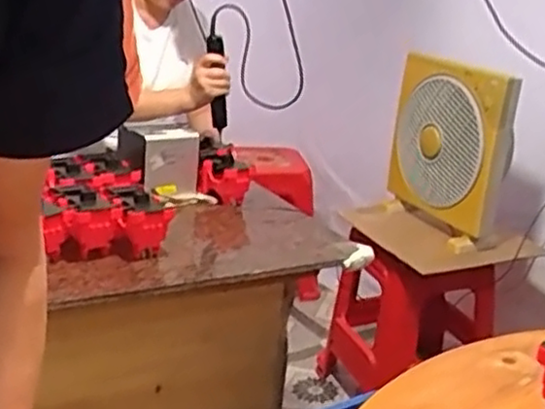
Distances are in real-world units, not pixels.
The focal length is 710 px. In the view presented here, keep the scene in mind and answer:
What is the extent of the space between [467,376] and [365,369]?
101.2 cm

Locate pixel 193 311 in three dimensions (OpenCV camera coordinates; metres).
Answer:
(-0.136, 0.185, 1.244)

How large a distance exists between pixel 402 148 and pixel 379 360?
1.776ft

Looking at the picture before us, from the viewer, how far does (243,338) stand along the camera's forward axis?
1.286 meters

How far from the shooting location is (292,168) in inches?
99.52

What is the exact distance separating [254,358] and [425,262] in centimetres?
67.3

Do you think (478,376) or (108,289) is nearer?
(478,376)

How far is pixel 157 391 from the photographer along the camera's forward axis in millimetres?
1252

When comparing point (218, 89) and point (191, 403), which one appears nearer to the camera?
point (191, 403)

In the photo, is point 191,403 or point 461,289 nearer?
point 191,403

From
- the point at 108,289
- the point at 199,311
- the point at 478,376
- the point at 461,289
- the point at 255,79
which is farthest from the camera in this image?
the point at 461,289

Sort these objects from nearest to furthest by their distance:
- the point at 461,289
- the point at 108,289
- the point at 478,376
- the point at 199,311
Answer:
1. the point at 478,376
2. the point at 108,289
3. the point at 199,311
4. the point at 461,289

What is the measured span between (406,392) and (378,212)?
4.019ft

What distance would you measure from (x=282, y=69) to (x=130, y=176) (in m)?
0.354

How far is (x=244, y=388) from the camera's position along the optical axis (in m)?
1.323

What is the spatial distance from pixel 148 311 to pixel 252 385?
0.808 ft

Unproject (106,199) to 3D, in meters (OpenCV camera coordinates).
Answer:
(-0.273, -0.008, 1.189)

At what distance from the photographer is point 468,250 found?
1.672 meters

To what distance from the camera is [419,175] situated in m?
1.757

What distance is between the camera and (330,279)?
7.835 feet

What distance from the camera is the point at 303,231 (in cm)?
139.6

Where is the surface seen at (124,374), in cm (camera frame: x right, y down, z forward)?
(-25.5, 29.4, 124.8)

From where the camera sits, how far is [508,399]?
0.756m
